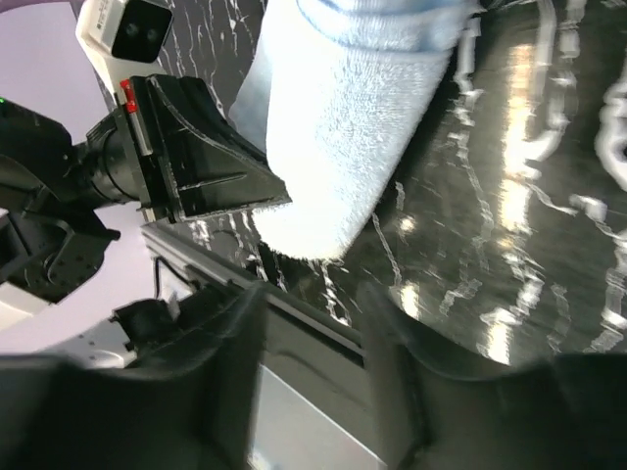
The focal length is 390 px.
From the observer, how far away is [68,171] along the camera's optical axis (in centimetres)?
28.1

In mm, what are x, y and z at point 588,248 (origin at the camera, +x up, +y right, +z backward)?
(-4, 130, -182)

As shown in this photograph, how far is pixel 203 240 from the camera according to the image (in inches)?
21.79

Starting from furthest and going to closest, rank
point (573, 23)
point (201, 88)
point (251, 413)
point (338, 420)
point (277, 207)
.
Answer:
point (338, 420)
point (201, 88)
point (277, 207)
point (573, 23)
point (251, 413)

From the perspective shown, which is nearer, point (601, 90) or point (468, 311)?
point (601, 90)

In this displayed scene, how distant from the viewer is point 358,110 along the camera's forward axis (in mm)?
199

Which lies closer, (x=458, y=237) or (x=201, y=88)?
(x=458, y=237)

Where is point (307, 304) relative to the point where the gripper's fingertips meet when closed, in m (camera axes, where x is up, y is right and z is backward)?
(-0.049, -0.009, -0.253)

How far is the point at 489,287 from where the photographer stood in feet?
0.760

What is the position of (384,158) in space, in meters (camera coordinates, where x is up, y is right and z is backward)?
(0.045, 0.038, -0.215)

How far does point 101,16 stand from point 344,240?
21.1 cm

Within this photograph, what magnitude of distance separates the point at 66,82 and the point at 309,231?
60.1 cm

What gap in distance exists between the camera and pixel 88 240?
308 millimetres

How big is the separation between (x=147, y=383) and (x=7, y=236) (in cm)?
34.4

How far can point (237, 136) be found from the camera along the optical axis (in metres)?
0.274

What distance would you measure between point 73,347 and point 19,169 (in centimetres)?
25.7

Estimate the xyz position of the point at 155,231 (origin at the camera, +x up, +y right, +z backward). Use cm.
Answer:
(1.4, -30.2, -71.3)

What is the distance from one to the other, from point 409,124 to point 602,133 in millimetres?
85

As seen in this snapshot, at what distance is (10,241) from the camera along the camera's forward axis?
0.300 metres

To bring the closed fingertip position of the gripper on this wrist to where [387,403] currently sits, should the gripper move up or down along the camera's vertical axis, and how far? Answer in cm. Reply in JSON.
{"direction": "down", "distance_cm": 1.7}

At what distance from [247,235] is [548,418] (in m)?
0.421

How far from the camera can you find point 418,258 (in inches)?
10.41

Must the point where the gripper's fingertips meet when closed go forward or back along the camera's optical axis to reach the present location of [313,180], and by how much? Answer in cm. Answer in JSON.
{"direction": "forward", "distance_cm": 8.4}

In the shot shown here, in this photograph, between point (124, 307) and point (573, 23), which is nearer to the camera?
point (573, 23)

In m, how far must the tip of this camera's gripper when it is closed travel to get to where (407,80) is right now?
0.113

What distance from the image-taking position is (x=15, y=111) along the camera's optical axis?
0.837 feet

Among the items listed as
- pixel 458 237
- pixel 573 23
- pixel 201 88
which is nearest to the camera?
pixel 573 23
